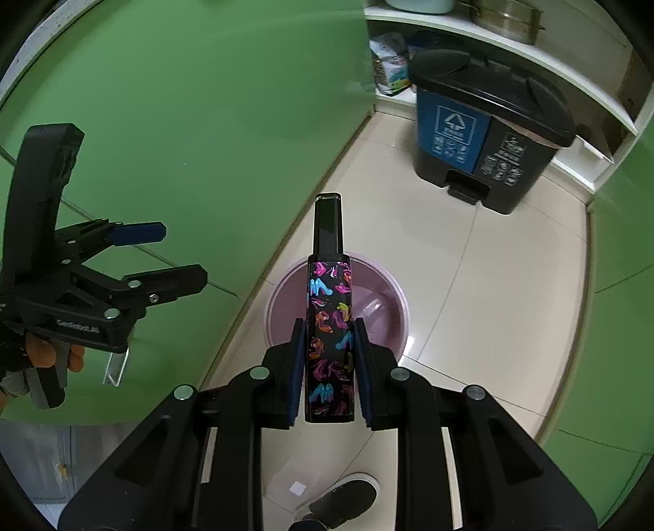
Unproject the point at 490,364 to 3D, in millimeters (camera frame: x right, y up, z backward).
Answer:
(417, -254, -506)

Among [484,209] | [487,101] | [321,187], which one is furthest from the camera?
[321,187]

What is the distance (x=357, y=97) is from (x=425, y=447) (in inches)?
33.71

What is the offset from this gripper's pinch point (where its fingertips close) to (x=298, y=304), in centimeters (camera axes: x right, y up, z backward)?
(-5.2, -3.5, -31.2)

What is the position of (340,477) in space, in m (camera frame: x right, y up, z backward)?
(0.035, -0.557, -0.484)

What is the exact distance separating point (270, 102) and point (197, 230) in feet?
0.924

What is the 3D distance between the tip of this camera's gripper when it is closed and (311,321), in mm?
21

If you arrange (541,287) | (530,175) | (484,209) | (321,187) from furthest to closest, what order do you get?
(321,187) → (484,209) → (541,287) → (530,175)

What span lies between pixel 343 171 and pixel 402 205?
230 millimetres

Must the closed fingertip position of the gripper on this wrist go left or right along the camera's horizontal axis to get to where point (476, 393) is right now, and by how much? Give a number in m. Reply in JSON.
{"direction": "right", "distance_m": 0.047}

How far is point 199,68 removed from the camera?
0.799 feet

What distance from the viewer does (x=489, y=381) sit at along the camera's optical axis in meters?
0.492

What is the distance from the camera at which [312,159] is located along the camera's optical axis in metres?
0.632

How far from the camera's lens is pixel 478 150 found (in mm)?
479

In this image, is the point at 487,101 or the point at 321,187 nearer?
the point at 487,101

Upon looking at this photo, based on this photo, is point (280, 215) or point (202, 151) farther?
point (280, 215)

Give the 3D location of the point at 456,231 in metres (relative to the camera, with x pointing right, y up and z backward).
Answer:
(0.369, 0.094, -0.643)

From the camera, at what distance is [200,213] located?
0.397m

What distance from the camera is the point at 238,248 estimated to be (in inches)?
20.99

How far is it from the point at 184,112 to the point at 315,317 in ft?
1.157

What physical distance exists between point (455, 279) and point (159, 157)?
69.0 cm

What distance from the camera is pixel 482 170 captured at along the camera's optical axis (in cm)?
52.9

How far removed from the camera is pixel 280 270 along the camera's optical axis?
71.6 centimetres

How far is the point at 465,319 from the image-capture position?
562 millimetres

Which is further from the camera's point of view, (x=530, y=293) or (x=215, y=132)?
(x=530, y=293)

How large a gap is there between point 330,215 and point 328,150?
2.043 ft

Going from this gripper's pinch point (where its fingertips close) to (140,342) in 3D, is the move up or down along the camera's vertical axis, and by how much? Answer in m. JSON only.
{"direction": "down", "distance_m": 0.109}
